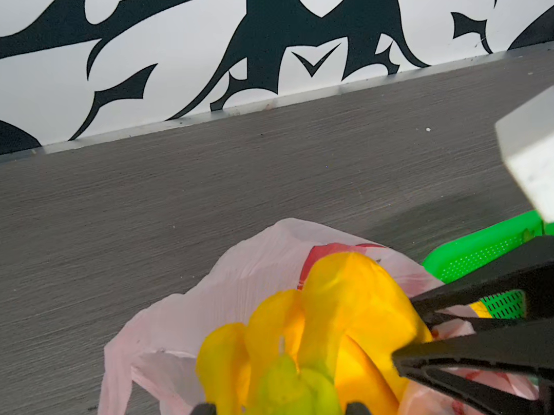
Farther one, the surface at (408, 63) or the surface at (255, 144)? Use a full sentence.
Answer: Between the surface at (408, 63) and the surface at (255, 144), the more distant from the lens is the surface at (408, 63).
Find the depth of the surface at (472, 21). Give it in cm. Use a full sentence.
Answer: Relative to the camera, the surface at (472, 21) sits at a depth of 63.9 centimeters.
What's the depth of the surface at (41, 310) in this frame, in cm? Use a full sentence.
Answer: From the viewpoint of this photo, the surface at (41, 310) is 40.4 centimeters away.
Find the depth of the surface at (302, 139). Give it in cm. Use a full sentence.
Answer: The depth of the surface at (302, 139) is 55.6 centimeters.
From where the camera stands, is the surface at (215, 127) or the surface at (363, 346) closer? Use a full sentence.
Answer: For the surface at (215, 127) versus the surface at (363, 346), closer to the camera is the surface at (363, 346).
